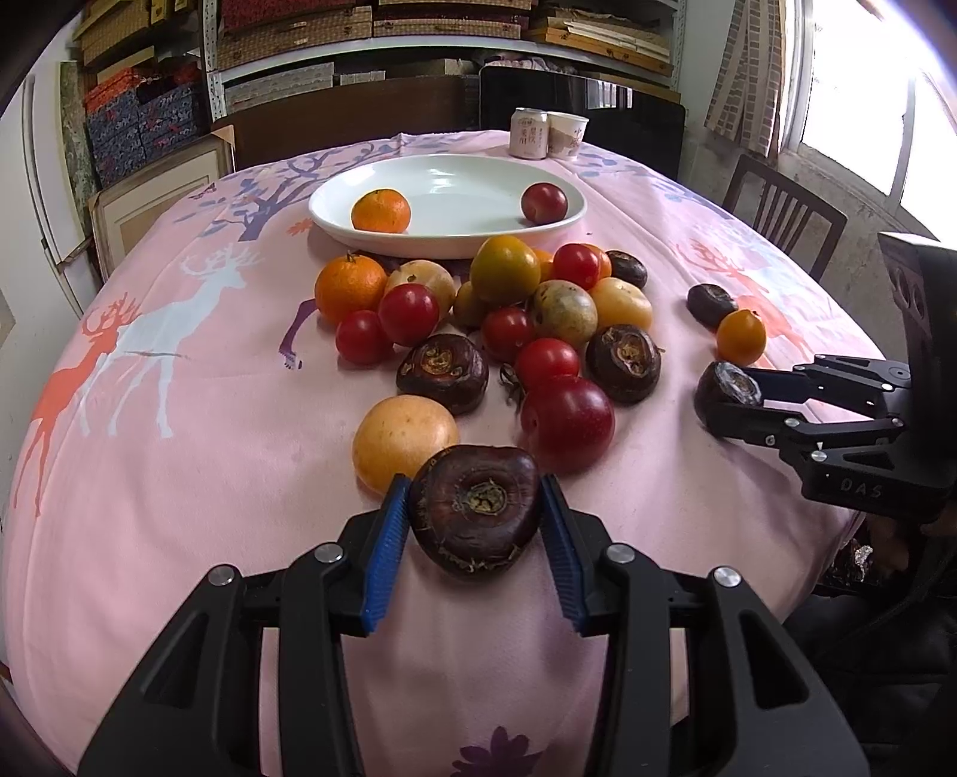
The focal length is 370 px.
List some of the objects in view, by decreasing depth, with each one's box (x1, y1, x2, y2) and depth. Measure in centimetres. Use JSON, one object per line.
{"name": "paper cup", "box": [547, 111, 589, 160], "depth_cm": 49.0}
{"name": "white plate", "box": [309, 154, 586, 260], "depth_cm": 34.3}
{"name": "red cherry tomato", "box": [521, 182, 568, 225], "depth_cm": 28.2}
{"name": "yellow round fruit", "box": [385, 259, 456, 318], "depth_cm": 19.9}
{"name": "red cherry tomato", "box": [551, 243, 601, 290], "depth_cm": 19.8}
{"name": "yellow round fruit", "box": [589, 277, 653, 331], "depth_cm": 19.3}
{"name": "red cherry tomato", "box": [481, 307, 535, 363], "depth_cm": 18.2}
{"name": "green brown round fruit", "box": [529, 280, 598, 349], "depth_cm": 18.0}
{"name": "red cherry tomato", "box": [335, 310, 393, 366], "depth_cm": 18.0}
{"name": "yellow round fruit", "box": [470, 235, 541, 307], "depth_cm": 17.8}
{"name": "red cherry tomato", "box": [378, 283, 440, 347], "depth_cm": 16.9}
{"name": "red cherry tomato", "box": [514, 338, 580, 392], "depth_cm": 16.6}
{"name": "red cherry tomato", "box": [520, 376, 615, 474], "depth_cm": 13.6}
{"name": "yellow round fruit", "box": [352, 395, 459, 494], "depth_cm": 13.1}

